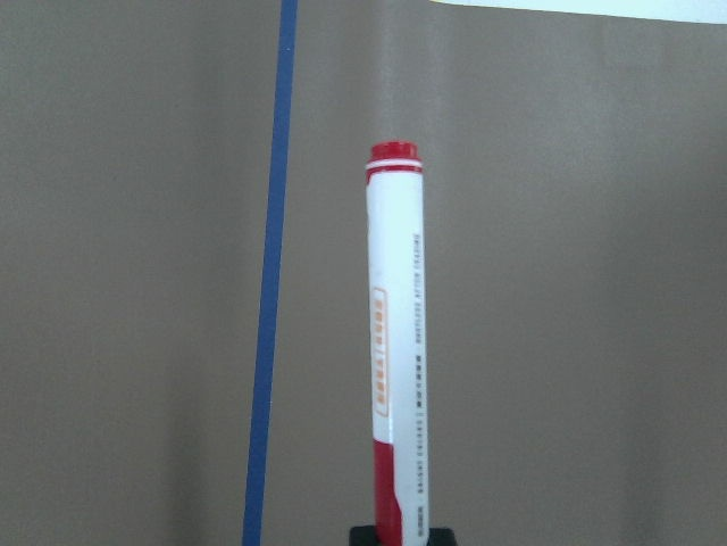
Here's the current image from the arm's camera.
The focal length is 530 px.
Please compare the spot at pixel (721, 156) and the red pen seen at (395, 364) and say which is nearer to the camera. Tell me briefly.
Answer: the red pen seen at (395, 364)
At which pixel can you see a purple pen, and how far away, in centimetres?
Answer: The camera can't see the purple pen from here.
How much distance separates the camera from the spot at pixel (170, 458)? Roughly is fine. Tell me briefly.
Answer: Approximately 31 cm.
Give the depth of the spot at pixel (374, 129) relative to the camera. Roughly is fine. Tell me briefly.
Answer: I'd estimate 35 cm.
